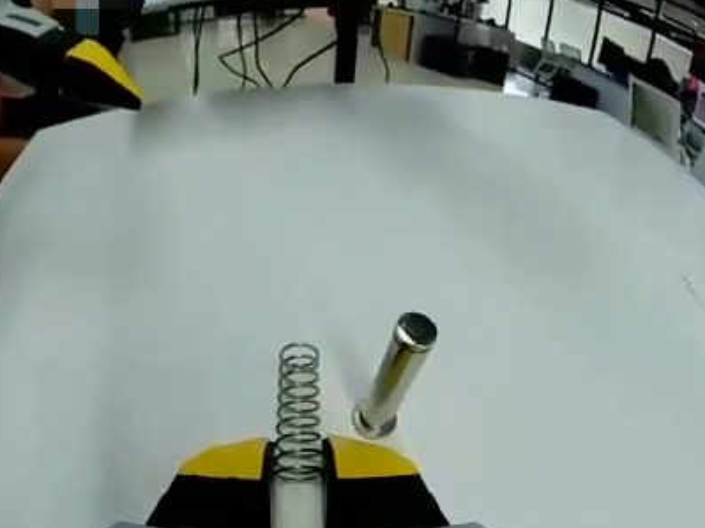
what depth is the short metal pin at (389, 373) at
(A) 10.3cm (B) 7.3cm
A
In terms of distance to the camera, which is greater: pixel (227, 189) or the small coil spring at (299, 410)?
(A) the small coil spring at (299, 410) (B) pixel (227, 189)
B
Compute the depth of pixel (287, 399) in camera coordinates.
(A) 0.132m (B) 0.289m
A
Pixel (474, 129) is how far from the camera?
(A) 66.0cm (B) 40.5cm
B
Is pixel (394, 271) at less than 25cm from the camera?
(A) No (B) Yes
B
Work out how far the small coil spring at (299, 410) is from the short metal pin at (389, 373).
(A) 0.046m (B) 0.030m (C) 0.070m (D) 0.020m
A
